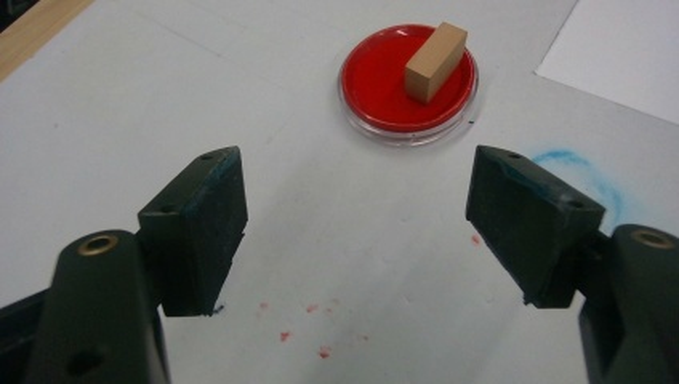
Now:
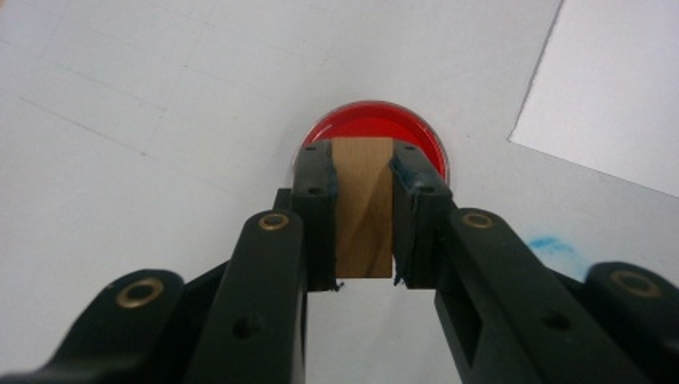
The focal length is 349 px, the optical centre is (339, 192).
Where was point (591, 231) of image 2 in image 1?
[607, 150]
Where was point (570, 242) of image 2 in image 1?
[586, 157]
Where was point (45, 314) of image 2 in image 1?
[94, 163]
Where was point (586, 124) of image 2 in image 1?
[606, 67]
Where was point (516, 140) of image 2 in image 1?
[541, 73]
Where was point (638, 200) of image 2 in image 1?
[654, 129]
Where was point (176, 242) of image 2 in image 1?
[226, 120]
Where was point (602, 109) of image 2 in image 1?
[622, 58]
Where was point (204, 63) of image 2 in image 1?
[287, 1]
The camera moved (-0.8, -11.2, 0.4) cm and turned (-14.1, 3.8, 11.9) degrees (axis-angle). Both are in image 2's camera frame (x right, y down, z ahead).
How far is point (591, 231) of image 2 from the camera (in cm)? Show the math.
Match in image 1: (607, 150)
Lens distortion: small
With the camera's turn undone = (607, 150) rotated by (14.1, -3.8, -11.9) degrees = (568, 8)
Shift in y = 8 − 231 = -223 px
Pixels from centre = 8 − 192 = -184 px
Depth = (focal length × move down − pixels from centre × move ahead) / shift = (349 × (-11.2) − (-184) × 0.4) / (-223) = (-3908.8 − (-73.6)) / (-223) = -3835.2 / (-223) = 17.2 cm
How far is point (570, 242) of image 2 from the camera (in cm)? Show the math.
Match in image 1: (586, 157)
Lens distortion: small
With the camera's turn undone = (586, 157) rotated by (14.1, -3.8, -11.9) degrees = (548, 19)
Shift in y = 19 − 242 = -223 px
Pixels from centre = 19 − 192 = -173 px
Depth = (focal length × move down − pixels from centre × move ahead) / shift = (349 × (-11.2) − (-173) × 0.4) / (-223) = (-3908.8 − (-69.2)) / (-223) = -3839.6 / (-223) = 17.2 cm
